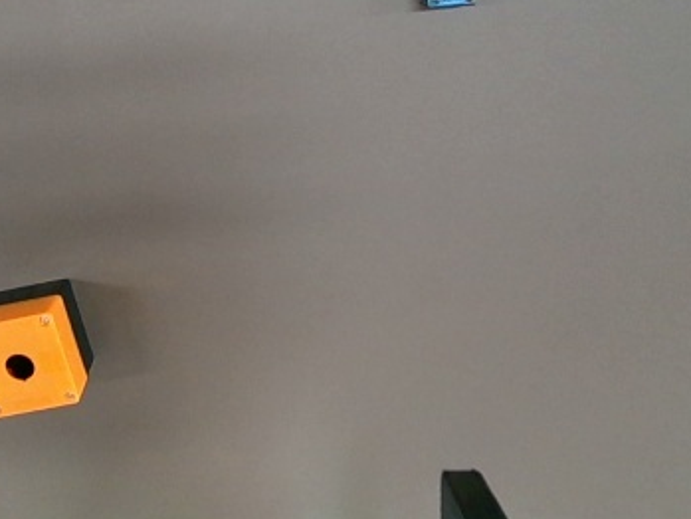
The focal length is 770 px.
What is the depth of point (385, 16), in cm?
54.8
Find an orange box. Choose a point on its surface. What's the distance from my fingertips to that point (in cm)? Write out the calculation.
Where the fingertips would meet: at (215, 486), depth ≈ 16.4 cm
Orange box: at (26, 343), depth ≈ 56.4 cm
Ahead = object depth - fingertip depth = 56.4 - 16.4 = 40.0 cm
Right of the fingertips ≈ -16.6 cm
Down from the fingertips ≈ 4.1 cm
Distance = √(ahead² + right² + down²) = √(40.0² + (-16.6)² + 4.1²) = 43.5 cm
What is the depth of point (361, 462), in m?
0.672
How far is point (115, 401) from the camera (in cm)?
64.9
